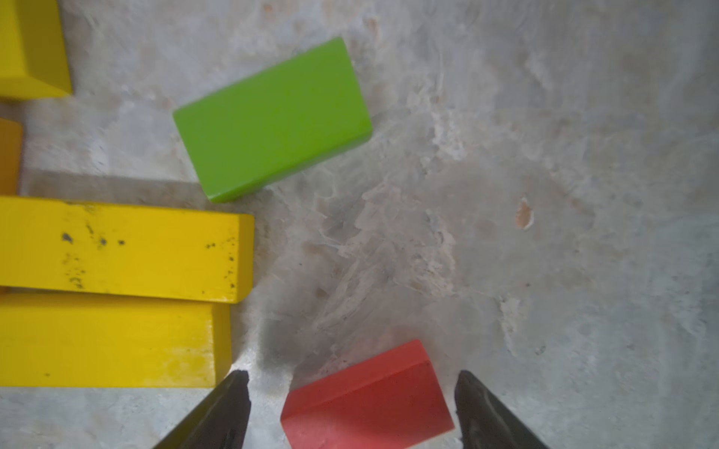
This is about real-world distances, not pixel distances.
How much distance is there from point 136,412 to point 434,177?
0.159 meters

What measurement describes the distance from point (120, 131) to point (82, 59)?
1.07 inches

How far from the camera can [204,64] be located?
0.096 metres

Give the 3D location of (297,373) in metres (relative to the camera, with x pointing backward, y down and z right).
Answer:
(-0.109, 0.055, -0.022)

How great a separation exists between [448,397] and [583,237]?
8.5 centimetres

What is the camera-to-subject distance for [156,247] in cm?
8.9

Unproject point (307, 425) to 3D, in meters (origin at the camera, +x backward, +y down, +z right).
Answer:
(-0.095, 0.066, -0.015)

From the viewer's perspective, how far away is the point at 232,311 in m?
0.106

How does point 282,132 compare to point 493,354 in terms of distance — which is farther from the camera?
point 493,354

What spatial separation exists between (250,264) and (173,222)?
2.9 cm

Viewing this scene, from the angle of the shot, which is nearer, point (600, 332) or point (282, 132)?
point (282, 132)

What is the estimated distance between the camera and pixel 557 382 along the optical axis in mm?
111

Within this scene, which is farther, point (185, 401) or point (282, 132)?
point (185, 401)

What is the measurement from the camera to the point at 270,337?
0.108 m

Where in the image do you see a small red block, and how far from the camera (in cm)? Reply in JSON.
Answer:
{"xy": [368, 400], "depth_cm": 9.4}

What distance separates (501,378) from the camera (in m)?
0.110

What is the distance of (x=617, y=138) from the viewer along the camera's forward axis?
101 mm

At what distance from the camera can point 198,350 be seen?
0.306ft
